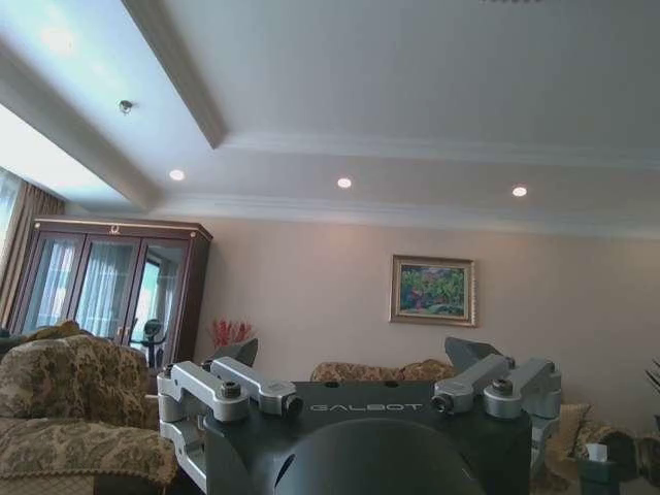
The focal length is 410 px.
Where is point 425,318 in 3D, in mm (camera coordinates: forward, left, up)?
(3662, -838, -592)

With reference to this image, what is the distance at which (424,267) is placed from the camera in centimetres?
377.6

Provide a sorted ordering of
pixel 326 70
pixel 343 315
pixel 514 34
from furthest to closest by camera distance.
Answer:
pixel 343 315 → pixel 326 70 → pixel 514 34

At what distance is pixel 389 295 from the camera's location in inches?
146.64

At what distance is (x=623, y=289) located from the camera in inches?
143.92

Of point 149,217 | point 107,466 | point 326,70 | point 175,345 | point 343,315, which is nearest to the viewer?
point 107,466

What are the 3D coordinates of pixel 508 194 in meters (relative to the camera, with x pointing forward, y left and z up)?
(3.544, -1.545, 0.509)

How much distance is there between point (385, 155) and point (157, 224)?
6.654 ft

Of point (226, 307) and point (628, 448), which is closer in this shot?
point (628, 448)

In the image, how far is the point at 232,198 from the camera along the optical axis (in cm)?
400.4

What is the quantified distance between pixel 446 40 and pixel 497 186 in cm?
163.8

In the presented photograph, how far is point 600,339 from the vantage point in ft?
11.623

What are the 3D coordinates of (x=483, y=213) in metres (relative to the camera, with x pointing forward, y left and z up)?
(3.880, -1.442, 0.369)

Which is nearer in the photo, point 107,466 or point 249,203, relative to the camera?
point 107,466

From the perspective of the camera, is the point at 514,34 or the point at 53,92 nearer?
the point at 514,34

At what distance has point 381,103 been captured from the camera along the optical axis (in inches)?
102.82

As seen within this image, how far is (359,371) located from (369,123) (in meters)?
1.930

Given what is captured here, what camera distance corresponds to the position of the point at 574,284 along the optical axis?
368.8 centimetres

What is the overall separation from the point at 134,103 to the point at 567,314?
3.852 metres

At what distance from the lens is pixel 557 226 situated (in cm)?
384.0

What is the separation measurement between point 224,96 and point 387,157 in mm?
1231

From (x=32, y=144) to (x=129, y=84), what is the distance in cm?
98.2

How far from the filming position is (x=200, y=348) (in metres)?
3.642
